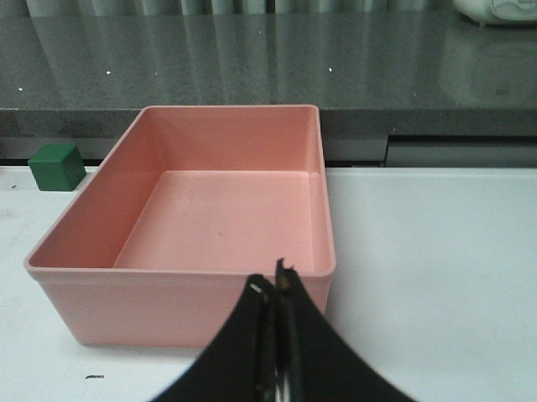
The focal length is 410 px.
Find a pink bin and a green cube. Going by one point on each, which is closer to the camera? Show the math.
Pink bin: pixel (180, 314), depth ≈ 34.0 cm
Green cube: pixel (58, 166), depth ≈ 56.6 cm
Compare the depths: 34.0 < 56.6
Closer to the camera: pink bin
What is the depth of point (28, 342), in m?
0.38
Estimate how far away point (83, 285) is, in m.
0.32
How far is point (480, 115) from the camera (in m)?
0.56
